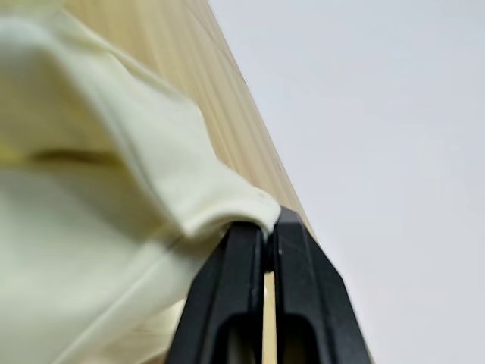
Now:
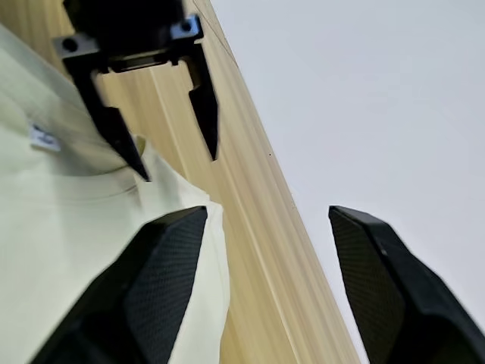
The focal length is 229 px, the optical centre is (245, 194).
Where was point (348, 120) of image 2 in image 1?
[365, 129]
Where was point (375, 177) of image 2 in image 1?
[396, 185]
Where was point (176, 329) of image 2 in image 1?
on the gripper
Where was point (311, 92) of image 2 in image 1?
[326, 103]
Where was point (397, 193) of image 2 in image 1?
[420, 202]
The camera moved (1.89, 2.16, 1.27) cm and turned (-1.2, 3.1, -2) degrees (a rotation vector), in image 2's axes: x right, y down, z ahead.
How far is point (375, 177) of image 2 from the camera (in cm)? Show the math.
Match in image 1: (396, 185)
Lens distortion: small
Corrected for the turn = (396, 185) rotated by (1.2, -3.1, 2) degrees = (379, 185)
Disparity in y = 185 - 177 = 8 px, too small to triangulate
Depth by eye ≈ 56.6 cm
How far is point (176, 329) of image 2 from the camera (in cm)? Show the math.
Match in image 1: it moves with the camera, so can't triangulate
Depth by eye ≈ 7.1 cm
